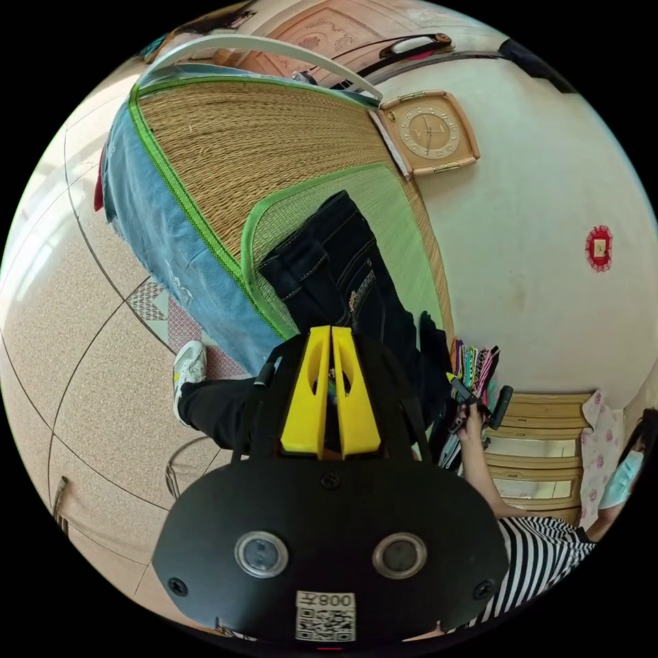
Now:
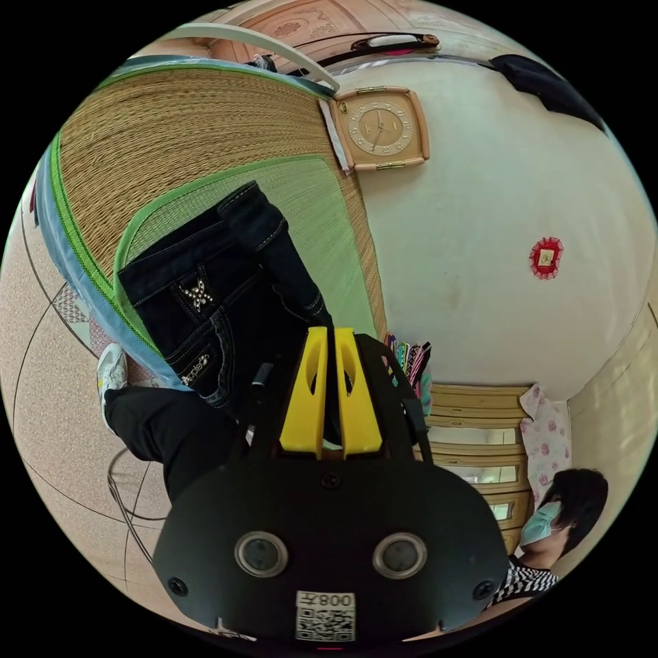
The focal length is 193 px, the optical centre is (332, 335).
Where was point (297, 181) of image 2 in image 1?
[373, 189]
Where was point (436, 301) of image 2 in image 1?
[503, 302]
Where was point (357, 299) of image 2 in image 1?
[429, 301]
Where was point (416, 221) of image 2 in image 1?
[477, 220]
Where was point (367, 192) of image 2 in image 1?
[427, 196]
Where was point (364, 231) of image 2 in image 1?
[430, 234]
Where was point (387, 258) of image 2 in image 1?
[452, 260]
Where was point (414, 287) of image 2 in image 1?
[480, 288]
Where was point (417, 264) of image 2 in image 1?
[481, 264]
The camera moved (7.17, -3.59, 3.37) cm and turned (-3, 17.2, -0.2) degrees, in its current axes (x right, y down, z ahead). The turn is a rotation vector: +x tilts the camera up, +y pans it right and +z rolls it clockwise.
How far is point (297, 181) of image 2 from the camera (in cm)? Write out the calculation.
Match in image 1: (373, 189)
Lens distortion: too large to triangulate
Depth ~ 39.5 cm
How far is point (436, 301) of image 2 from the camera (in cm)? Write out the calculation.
Match in image 1: (503, 302)
Lens distortion: too large to triangulate
Depth ~ 116.4 cm
